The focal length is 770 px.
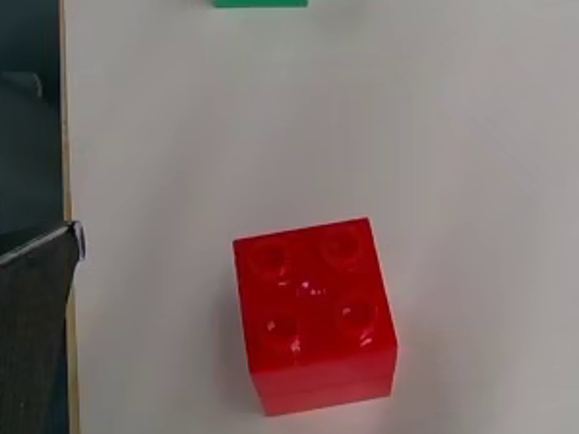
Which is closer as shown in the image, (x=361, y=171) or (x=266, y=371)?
(x=266, y=371)

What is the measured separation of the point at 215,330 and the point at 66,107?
0.088 m

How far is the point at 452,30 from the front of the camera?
24.3 centimetres

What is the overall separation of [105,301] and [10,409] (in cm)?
12.5

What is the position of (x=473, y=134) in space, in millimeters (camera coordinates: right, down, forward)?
(54, -24, 221)

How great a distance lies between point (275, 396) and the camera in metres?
0.170

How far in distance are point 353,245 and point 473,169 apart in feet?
0.214

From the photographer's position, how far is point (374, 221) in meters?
0.209

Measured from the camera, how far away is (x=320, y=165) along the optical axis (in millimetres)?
219

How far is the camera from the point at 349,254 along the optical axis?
0.539 feet

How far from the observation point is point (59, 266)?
0.095 metres

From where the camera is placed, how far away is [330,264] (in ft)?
0.540

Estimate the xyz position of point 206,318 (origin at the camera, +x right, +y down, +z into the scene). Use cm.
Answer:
(-2.1, 2.6, 19.8)

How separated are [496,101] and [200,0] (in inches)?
4.10

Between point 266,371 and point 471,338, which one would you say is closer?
point 266,371

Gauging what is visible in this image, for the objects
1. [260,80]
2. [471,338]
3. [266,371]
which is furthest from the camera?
[260,80]

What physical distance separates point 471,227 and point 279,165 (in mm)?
57

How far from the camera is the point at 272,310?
161 mm

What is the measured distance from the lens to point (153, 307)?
20.0 centimetres

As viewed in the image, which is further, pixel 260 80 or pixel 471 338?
pixel 260 80

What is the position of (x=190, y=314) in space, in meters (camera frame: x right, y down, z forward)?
(-0.025, 0.025, 0.199)

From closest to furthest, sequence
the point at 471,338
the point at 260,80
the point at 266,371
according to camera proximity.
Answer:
the point at 266,371
the point at 471,338
the point at 260,80
